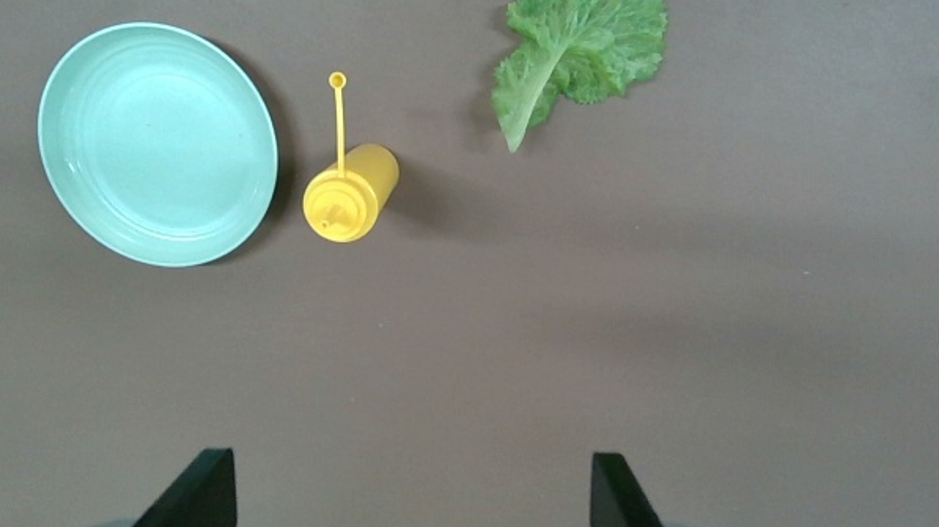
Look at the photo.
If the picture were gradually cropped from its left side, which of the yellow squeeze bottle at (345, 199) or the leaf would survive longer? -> The leaf
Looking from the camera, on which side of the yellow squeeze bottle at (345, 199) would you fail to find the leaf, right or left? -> Left
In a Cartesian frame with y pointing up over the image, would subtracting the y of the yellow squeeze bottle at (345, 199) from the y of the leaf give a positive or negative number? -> Positive
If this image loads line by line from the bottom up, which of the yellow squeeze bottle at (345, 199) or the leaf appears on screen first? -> The yellow squeeze bottle
